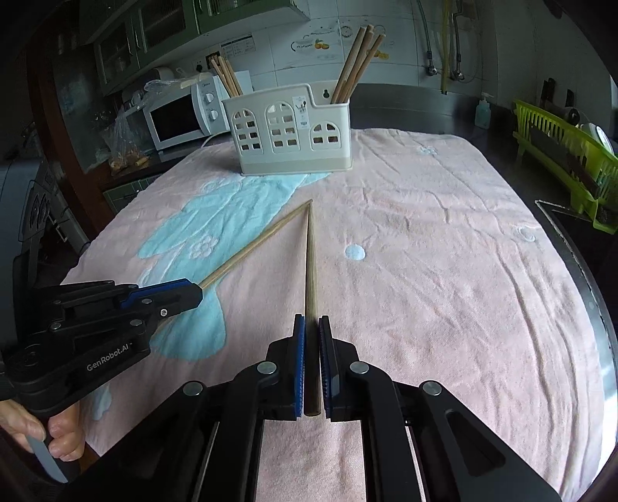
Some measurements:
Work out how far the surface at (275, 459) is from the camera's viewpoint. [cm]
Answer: about 11 centimeters
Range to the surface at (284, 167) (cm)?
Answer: about 36 centimeters
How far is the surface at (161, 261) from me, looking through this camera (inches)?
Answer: about 10 inches
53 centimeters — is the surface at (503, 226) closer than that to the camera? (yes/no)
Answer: yes
